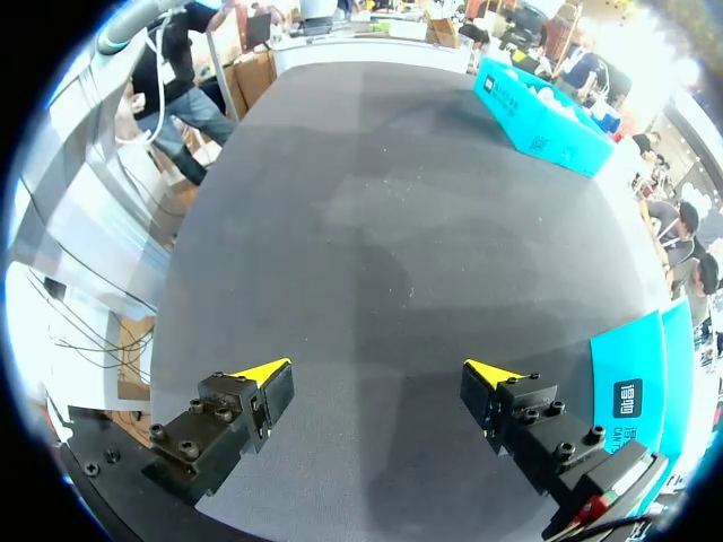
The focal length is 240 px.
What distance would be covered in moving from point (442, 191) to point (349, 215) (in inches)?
5.74

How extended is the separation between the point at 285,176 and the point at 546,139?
53.8cm

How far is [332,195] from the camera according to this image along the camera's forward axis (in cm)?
31.8

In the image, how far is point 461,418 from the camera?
213mm

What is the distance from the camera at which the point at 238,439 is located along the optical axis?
0.168ft

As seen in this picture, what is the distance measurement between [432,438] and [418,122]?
539mm

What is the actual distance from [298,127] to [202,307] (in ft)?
1.256

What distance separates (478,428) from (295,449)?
199 millimetres

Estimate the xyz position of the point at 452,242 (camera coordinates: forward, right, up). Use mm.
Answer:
(297, 98, 47)

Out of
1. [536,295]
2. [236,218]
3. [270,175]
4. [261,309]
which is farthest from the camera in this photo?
[270,175]

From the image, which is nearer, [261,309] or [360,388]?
[360,388]

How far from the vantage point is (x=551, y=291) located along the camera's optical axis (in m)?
0.278

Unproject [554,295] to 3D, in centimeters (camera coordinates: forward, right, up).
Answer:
(27.6, 25.7, -2.5)

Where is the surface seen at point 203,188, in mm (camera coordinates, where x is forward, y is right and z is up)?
(323, -316, 163)

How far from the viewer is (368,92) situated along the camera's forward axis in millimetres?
474

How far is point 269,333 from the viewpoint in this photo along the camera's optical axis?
23.9cm

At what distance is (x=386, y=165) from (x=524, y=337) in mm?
321

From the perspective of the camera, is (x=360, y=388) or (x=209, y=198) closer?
(x=360, y=388)

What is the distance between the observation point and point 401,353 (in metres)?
0.240

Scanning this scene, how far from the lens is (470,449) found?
7.76 inches

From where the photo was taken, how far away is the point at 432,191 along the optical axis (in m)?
0.332

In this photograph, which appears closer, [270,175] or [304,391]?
[304,391]

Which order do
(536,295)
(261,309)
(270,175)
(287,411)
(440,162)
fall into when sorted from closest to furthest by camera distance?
(287,411), (261,309), (536,295), (270,175), (440,162)
